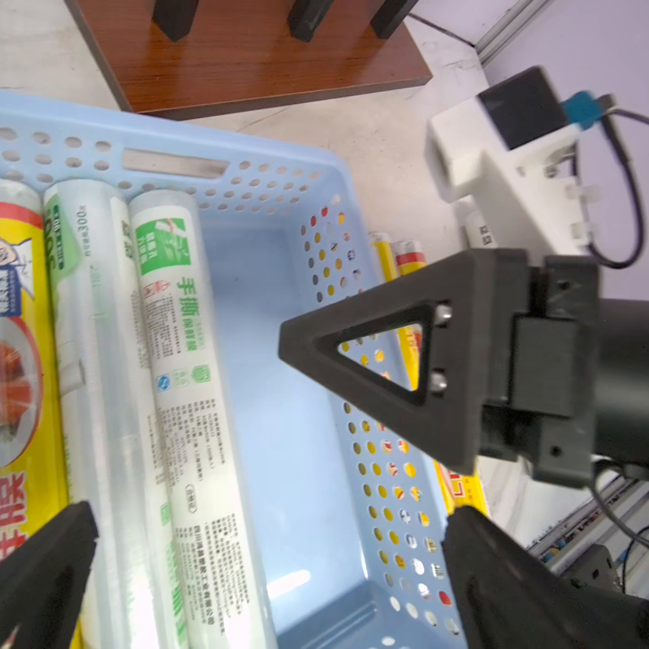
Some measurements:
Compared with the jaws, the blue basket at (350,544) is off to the right.
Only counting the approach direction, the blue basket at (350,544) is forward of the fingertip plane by 0.117 metres.
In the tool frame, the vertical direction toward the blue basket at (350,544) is down.
